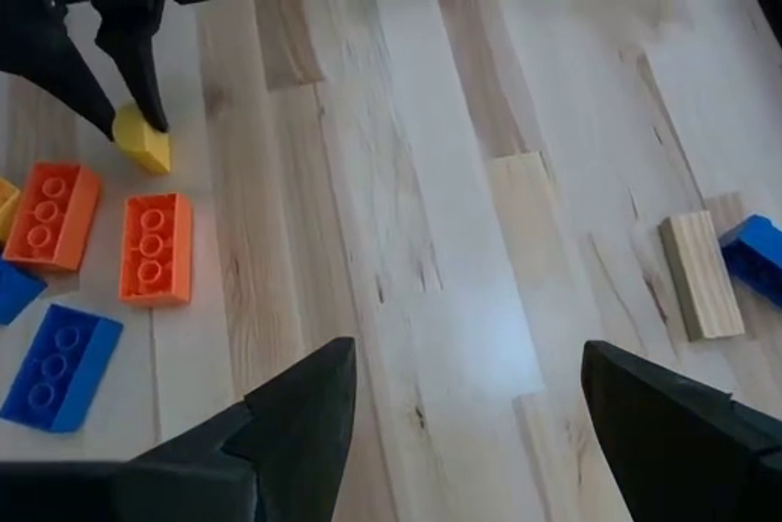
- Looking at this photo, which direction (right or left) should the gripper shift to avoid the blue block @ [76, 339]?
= right
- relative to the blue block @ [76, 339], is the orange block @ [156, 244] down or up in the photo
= up
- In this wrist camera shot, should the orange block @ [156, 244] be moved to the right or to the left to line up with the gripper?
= right
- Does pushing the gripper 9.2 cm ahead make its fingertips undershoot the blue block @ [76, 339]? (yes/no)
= yes
